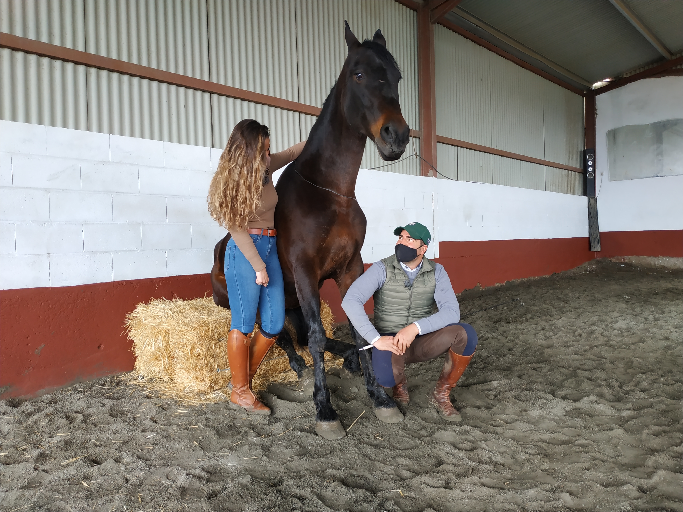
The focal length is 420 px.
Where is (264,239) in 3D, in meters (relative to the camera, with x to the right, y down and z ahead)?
(-0.39, -0.09, 2.15)

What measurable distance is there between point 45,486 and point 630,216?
10.8 metres

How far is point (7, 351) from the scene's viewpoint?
2.56 m

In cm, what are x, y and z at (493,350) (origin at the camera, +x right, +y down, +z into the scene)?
(123, 76, 341)

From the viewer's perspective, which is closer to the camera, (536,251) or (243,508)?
(243,508)

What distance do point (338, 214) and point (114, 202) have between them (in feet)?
5.97

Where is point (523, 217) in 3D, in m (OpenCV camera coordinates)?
(3.29, -0.69, 7.61)

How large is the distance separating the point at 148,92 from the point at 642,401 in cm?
392

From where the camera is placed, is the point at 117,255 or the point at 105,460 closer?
the point at 105,460

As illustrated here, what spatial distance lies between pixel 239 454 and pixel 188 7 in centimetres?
349

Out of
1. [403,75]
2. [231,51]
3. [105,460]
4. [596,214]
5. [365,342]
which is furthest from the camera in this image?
[596,214]

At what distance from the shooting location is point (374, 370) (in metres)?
2.21

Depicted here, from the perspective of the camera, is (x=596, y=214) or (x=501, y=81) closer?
(x=501, y=81)

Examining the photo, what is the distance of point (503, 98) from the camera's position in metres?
7.38

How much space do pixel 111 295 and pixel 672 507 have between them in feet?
10.6

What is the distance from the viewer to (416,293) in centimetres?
224

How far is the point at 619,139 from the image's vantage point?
9.32 metres

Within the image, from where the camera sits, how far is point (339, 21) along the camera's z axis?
4.77 m

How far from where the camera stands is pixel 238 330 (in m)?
2.17

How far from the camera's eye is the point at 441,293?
2.22 metres

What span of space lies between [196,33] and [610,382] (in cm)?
405

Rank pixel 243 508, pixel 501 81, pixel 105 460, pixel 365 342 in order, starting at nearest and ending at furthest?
pixel 243 508 → pixel 105 460 → pixel 365 342 → pixel 501 81

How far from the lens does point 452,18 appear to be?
6352mm
